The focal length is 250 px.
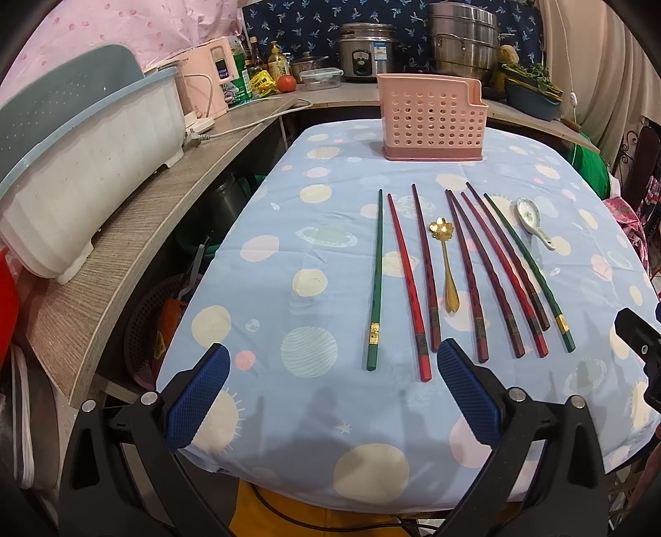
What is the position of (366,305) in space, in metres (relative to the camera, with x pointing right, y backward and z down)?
(0.031, -0.224, 0.033)

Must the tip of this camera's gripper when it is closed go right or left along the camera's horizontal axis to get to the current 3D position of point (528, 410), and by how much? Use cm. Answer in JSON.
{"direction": "right", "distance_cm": 6.3}

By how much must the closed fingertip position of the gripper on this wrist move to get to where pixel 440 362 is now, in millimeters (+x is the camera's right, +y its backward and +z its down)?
(53, 21, 11)

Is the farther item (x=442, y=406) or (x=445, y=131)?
(x=445, y=131)

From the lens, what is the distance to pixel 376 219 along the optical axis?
29.7 centimetres

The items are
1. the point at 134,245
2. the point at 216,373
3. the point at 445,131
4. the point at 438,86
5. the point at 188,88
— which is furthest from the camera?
the point at 188,88

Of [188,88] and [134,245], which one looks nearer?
[134,245]

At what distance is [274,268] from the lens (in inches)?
10.50

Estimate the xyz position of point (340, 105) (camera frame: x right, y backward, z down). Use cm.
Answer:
(2.4, -59.9, -44.6)

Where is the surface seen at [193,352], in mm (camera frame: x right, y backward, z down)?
(-134, -211, 82)

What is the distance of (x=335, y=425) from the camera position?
0.160 metres

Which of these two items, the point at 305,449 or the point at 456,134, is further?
the point at 456,134

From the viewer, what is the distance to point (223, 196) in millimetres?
552

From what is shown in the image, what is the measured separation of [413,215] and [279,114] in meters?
0.365

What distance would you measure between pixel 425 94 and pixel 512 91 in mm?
649

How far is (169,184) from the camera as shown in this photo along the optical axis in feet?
1.038

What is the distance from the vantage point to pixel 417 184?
337 mm

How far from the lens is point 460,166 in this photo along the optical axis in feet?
1.185

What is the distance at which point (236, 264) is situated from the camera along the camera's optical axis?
10.98 inches

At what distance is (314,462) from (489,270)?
9.23 inches

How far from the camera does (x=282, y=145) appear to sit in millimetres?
700

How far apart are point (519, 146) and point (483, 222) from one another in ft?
1.191

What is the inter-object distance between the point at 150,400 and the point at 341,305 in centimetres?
18.1

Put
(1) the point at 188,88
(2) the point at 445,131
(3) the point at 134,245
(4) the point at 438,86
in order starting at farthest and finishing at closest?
(1) the point at 188,88 → (2) the point at 445,131 → (4) the point at 438,86 → (3) the point at 134,245

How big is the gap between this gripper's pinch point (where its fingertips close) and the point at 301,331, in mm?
90

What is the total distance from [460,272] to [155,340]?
49.2 centimetres

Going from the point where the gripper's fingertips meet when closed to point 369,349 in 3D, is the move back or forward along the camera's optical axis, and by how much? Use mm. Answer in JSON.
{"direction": "forward", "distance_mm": 62}
